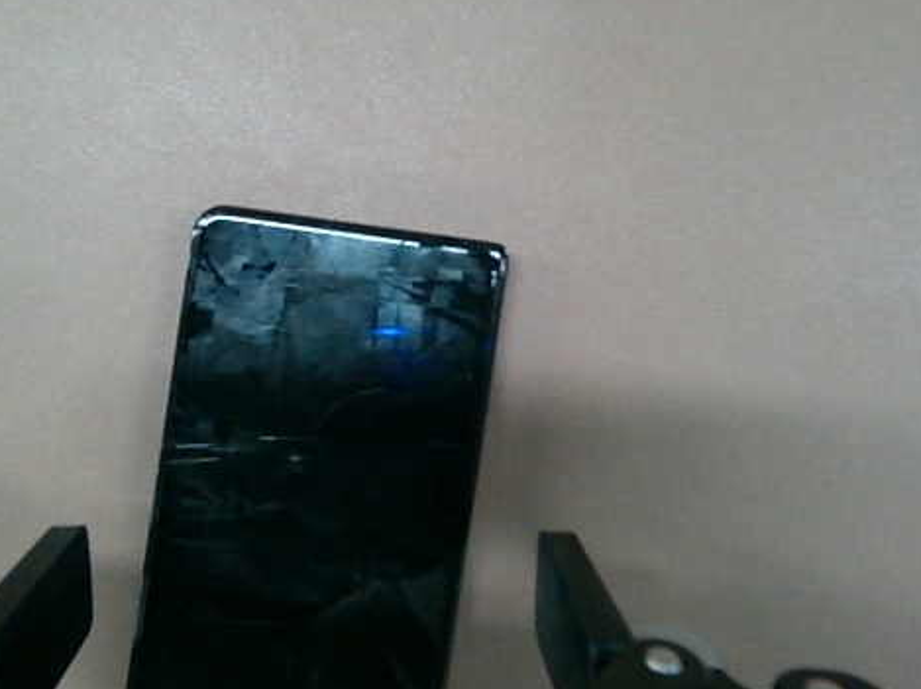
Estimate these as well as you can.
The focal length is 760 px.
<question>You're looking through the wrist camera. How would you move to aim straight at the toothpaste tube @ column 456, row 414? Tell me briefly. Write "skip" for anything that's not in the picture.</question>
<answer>skip</answer>
